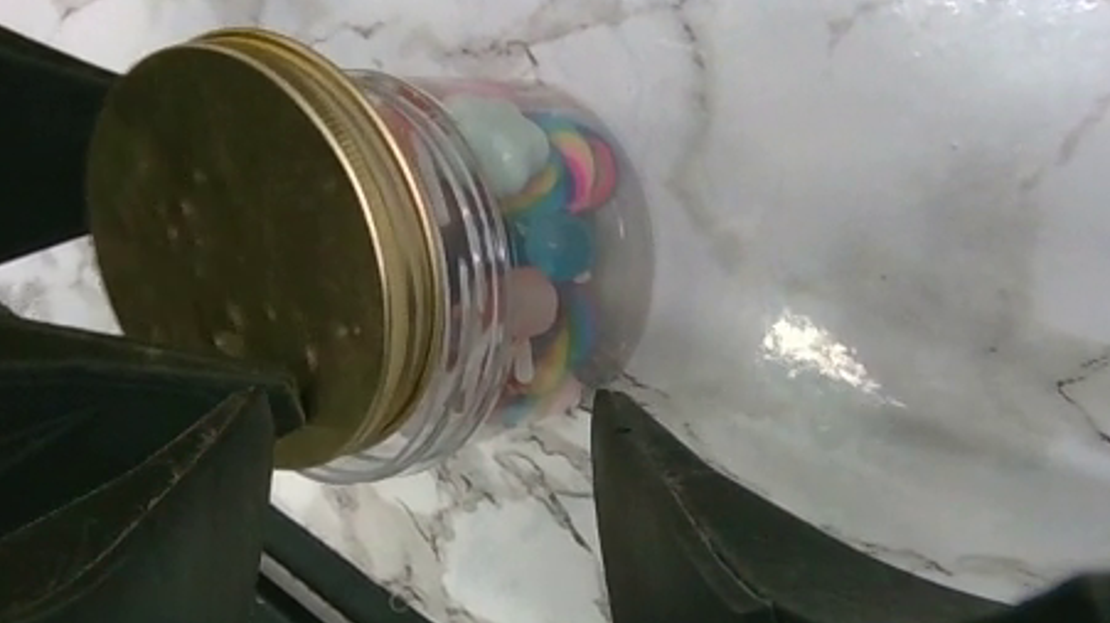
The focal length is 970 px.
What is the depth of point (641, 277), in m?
0.211
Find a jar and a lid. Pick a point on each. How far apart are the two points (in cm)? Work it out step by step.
Jar: pixel (427, 247), depth ≈ 16.0 cm
Lid: pixel (262, 230), depth ≈ 17.0 cm
Difference in the image plane ≈ 3.0 cm
Depth difference = 17.0 - 16.0 = 1.0 cm
Straight-line distance = sqrt(difference in the image plane^2 + depth difference^2) = sqrt(3.0^2 + 1.0^2) = 3.2 cm
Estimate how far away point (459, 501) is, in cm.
26.0
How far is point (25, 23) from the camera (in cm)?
41.5
